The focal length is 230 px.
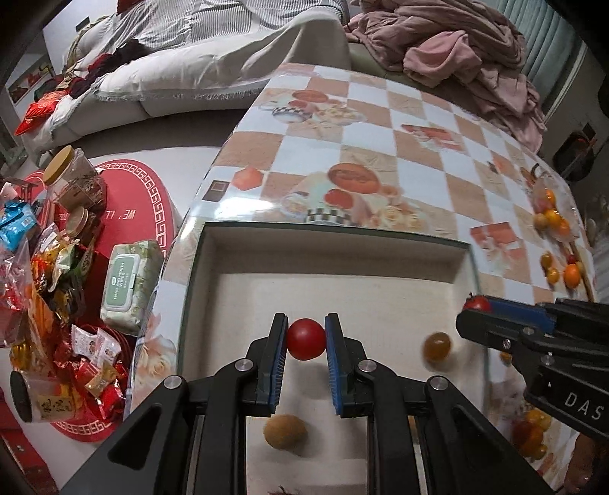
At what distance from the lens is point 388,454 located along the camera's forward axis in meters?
0.041

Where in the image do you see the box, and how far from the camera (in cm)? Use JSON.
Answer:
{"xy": [343, 259], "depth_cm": 18.0}

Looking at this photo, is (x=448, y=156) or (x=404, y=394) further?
(x=448, y=156)

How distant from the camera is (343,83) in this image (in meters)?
0.306

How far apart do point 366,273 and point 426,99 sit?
371 millimetres

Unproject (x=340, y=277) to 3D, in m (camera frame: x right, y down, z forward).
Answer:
(0.025, 0.013, 0.175)

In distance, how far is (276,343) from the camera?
93 mm

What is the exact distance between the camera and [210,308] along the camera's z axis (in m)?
0.158

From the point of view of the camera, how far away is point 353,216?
0.659ft

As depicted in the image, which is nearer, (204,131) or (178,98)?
(178,98)

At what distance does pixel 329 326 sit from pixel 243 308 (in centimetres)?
7.7

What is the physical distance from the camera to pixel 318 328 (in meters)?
0.114

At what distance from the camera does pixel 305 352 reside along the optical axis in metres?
0.110

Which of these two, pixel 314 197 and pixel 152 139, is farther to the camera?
pixel 152 139

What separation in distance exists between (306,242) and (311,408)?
11.7 centimetres

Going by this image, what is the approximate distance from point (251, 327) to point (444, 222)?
0.666 ft

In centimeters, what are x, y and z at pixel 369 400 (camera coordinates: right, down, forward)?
(2.1, 4.7, 6.7)

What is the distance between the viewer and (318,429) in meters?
0.128
